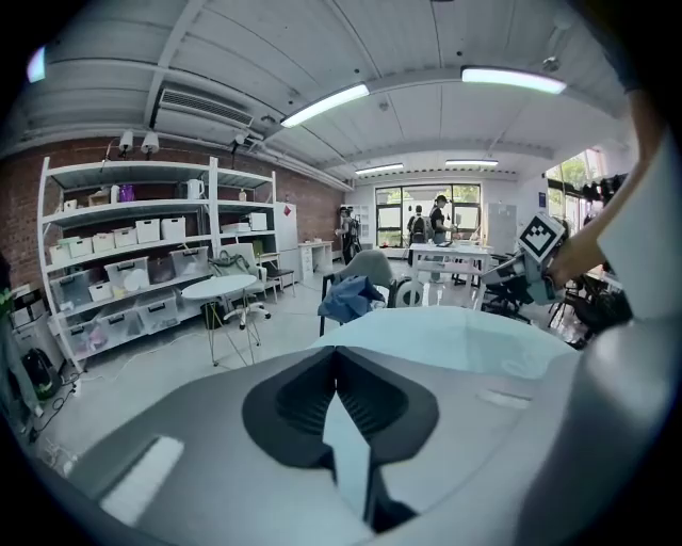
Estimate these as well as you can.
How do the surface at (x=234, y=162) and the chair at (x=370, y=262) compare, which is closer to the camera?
the chair at (x=370, y=262)

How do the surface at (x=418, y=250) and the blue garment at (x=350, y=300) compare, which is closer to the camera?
the blue garment at (x=350, y=300)

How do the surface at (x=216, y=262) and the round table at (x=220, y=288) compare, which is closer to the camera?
the round table at (x=220, y=288)

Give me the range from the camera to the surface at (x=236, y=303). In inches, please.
81.6 inches

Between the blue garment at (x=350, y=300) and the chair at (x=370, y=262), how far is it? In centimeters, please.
45.3 centimeters

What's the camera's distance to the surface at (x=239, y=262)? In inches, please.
72.9 inches

